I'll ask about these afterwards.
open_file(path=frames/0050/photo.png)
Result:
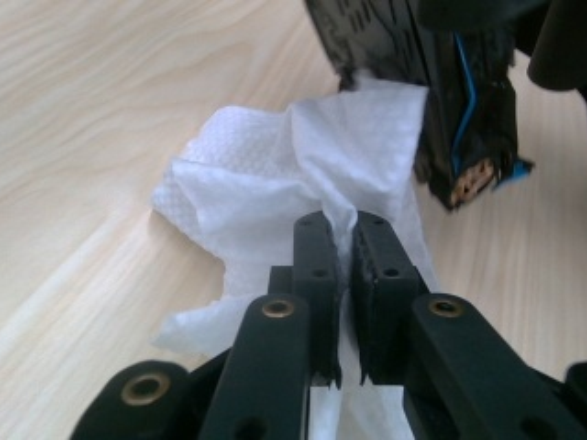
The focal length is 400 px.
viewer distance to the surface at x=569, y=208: 0.244 m
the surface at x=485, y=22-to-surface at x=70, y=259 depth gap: 0.065 m
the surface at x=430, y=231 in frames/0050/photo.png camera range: 0.191 m
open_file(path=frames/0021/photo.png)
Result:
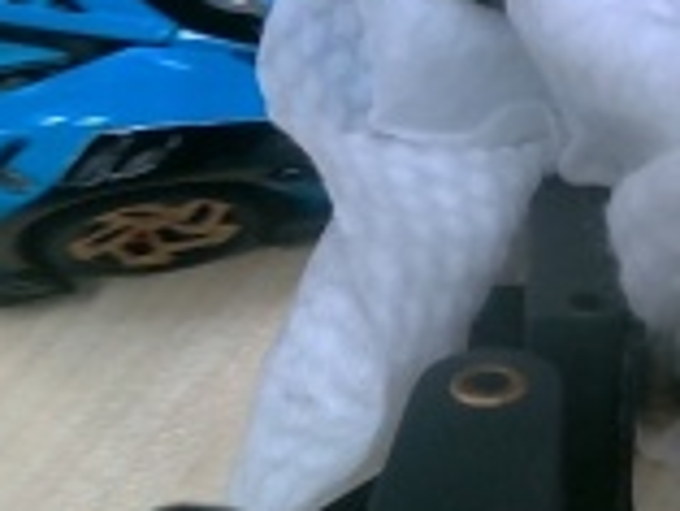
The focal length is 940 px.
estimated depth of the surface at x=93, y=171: 0.094 m
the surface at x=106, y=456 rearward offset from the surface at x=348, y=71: 0.034 m
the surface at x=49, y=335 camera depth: 0.114 m
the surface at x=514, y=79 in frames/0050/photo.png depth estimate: 0.308 m
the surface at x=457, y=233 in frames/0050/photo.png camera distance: 0.197 m
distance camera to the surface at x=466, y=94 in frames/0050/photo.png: 0.096 m
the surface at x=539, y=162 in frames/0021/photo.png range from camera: 0.076 m
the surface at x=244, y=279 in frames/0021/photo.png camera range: 0.115 m
